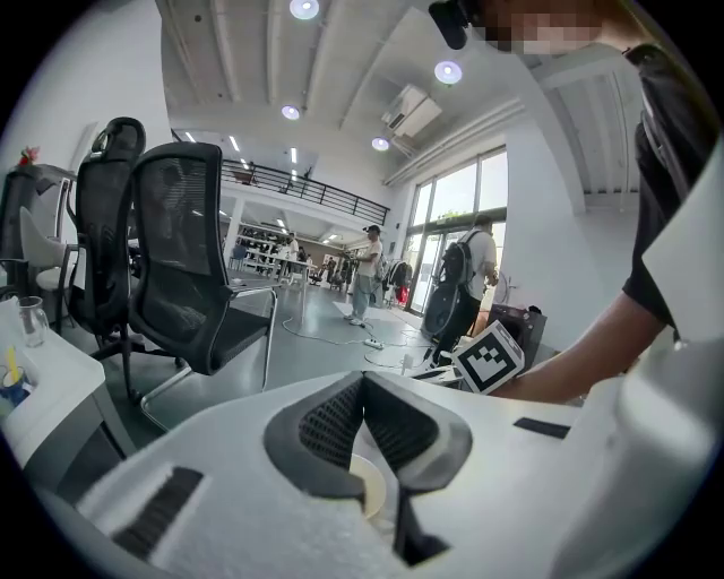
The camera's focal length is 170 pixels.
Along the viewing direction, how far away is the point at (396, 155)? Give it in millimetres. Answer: 5106 millimetres.
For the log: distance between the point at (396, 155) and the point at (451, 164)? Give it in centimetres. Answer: 221.5 centimetres.
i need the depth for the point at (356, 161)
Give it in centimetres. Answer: 513.0 centimetres.
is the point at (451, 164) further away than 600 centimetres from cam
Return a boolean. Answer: False
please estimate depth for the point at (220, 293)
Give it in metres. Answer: 0.390 metres.
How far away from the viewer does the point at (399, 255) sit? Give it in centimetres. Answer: 531.8 centimetres.
